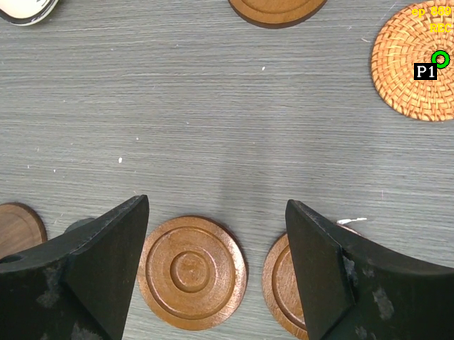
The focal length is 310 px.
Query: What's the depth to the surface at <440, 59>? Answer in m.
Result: 0.262 meters
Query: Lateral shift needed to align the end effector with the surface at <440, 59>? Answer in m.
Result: Right 0.193 meters
